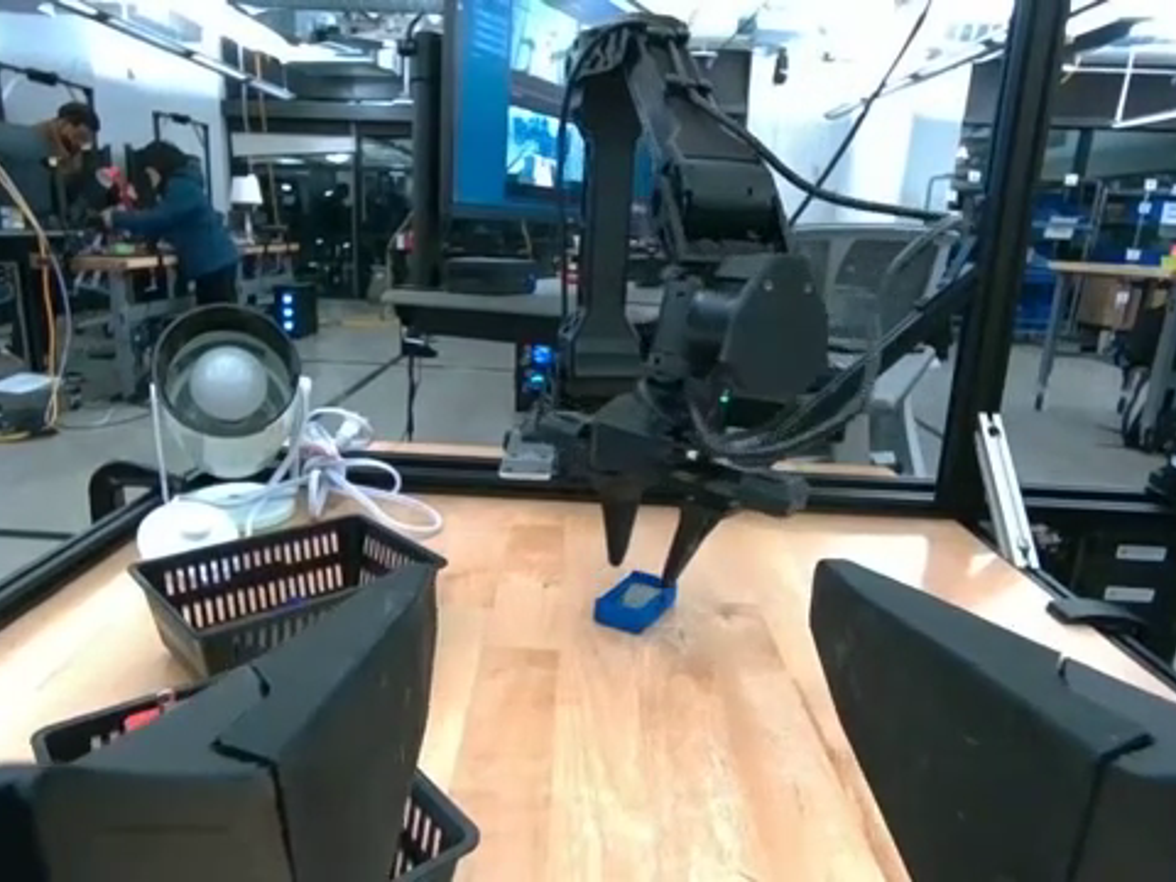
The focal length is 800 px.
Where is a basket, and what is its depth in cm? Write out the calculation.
Pixel: (238, 591)
Edge pixels: (156, 627), (389, 530)
Apparent span = sqrt((389 - 156)^2 + (627 - 530)^2) = 252 px
Actual span: about 15.8 cm
Depth = focal length * actual span / apparent span = 800 * 15.8 / 252 = 50.2 cm
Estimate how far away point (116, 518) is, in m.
0.646
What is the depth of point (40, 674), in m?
0.447
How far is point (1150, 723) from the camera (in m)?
0.062
